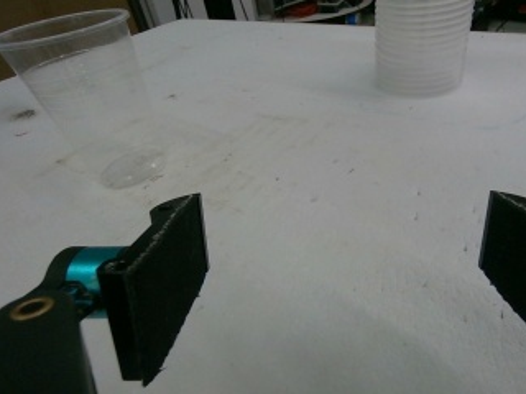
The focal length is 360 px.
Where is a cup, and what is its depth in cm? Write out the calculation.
Location: (423, 27)
Edges: (377, 48), (464, 48)
Span in pixels = 464 - 377 = 87 px
Actual span ~ 6.2 cm
Depth = focal length * actual span / span in pixels = 360 * 6.2 / 87 = 25.7 cm
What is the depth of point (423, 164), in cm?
20.6
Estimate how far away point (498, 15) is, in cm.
229.1
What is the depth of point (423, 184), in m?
0.19
